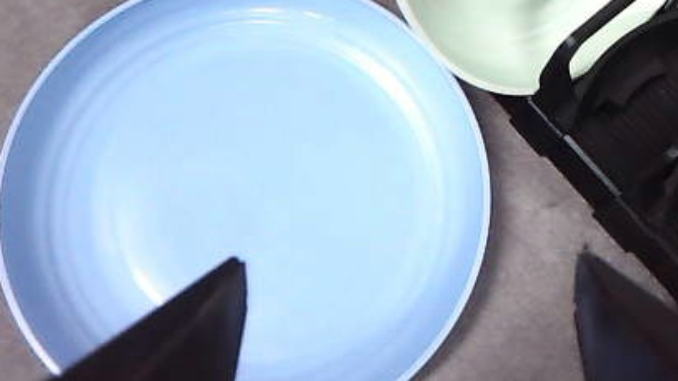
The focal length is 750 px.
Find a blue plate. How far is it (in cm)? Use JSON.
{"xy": [260, 118], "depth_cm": 34.2}
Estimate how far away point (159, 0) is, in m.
0.332
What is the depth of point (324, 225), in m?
0.329
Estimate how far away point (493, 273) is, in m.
0.337
